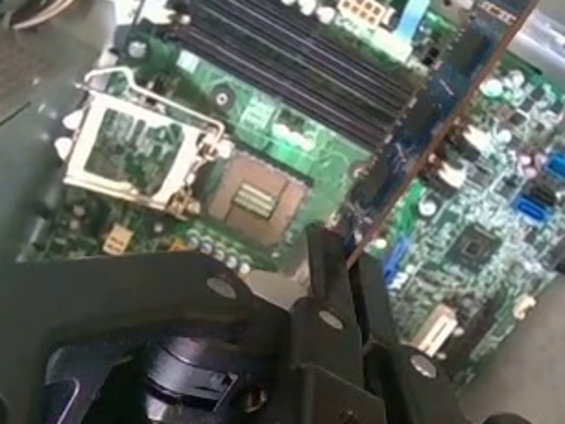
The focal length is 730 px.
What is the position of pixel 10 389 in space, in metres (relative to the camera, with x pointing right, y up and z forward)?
(-0.027, -0.018, 0.073)

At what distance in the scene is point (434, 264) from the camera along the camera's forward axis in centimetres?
38.0

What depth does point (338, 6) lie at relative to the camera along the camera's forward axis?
325 mm

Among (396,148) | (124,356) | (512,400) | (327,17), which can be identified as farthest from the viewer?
(512,400)

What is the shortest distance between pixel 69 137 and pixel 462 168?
0.181 metres

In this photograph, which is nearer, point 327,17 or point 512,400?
point 327,17

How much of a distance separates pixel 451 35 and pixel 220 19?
0.339 ft

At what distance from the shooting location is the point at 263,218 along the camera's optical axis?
1.228 ft

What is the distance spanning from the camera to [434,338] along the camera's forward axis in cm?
38.1

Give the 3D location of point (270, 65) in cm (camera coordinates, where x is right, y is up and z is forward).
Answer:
(-0.5, 6.5, 34.0)

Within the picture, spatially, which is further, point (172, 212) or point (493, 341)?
point (493, 341)

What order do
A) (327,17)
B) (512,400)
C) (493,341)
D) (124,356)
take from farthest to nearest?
(493,341) → (512,400) → (327,17) → (124,356)

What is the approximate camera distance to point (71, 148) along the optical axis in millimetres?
336

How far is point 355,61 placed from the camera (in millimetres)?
337

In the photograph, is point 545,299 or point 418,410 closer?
point 418,410

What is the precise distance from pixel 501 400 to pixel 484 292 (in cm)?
5.8

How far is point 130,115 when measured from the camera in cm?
35.7

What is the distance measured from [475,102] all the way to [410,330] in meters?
0.128

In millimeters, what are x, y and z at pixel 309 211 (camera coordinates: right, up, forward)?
(14, 0, 373)

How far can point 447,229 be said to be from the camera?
0.373m

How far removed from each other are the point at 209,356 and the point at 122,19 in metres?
0.271

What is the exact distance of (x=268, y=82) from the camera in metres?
0.343

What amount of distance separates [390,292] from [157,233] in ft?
0.414
